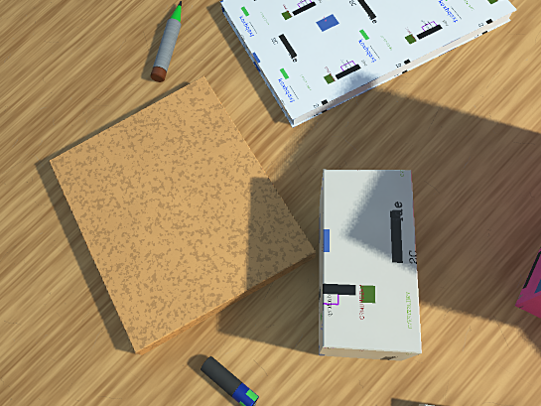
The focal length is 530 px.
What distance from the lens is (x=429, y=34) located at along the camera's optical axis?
0.52 m

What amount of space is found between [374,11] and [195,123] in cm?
20.7

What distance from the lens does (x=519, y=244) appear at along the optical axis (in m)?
0.46

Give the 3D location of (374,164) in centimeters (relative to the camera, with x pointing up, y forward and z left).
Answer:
(3.5, 49.4, -9.3)

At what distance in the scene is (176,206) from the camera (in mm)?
466

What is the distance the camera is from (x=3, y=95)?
542 millimetres

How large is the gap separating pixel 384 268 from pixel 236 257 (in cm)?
12.5

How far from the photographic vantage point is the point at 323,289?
381mm

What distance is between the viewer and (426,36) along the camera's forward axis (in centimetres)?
51.9

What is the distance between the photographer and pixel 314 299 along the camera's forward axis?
1.493 ft

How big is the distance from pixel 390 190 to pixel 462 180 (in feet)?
0.37

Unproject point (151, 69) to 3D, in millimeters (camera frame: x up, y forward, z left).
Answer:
(138, 542, 123)

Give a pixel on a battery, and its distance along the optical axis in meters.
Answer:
(229, 383), 0.420 meters

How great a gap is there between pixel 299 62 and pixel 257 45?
0.05 metres

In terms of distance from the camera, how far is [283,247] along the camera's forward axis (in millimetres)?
449

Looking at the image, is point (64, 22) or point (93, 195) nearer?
point (93, 195)

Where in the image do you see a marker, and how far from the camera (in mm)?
(167, 46), 534 mm

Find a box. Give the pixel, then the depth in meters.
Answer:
(367, 266), 0.385 meters

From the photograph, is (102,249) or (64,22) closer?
(102,249)
